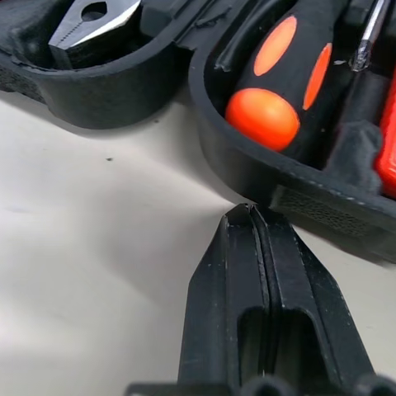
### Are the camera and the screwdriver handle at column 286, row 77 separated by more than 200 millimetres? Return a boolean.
False

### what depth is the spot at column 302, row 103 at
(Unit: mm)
Roughly 88 millimetres.

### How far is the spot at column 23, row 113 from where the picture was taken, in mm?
Approximately 116 millimetres.

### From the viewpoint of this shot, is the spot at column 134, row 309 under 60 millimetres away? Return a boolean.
False

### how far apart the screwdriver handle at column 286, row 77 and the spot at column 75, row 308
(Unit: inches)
3.4 inches

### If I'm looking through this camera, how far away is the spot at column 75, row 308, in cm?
Maybe 9.1 centimetres.

